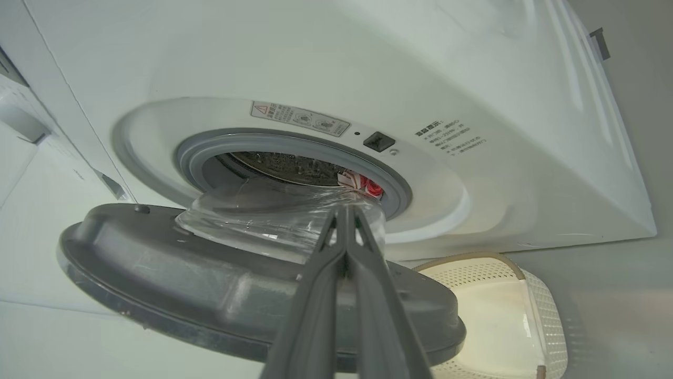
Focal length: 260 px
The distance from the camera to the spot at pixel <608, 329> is 36.0 cm.
